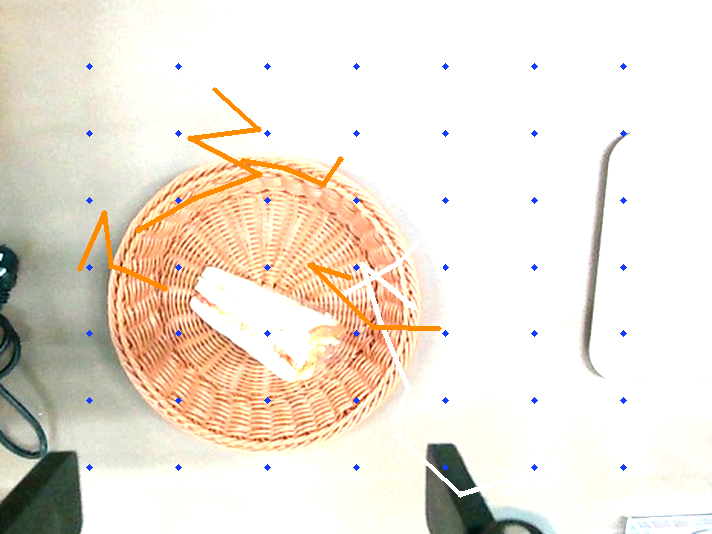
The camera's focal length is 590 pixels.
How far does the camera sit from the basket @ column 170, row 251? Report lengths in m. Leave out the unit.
0.575

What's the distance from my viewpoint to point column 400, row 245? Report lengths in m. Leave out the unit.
0.561

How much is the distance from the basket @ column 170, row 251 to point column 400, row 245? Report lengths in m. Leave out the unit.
0.224

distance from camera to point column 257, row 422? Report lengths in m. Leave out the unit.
0.606

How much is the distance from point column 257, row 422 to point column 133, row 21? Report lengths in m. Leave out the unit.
0.409

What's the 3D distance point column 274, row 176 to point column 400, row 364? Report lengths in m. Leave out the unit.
0.220

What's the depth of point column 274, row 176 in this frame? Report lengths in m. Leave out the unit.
0.544

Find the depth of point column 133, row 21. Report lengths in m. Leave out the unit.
0.543

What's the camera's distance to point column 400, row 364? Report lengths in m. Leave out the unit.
0.591

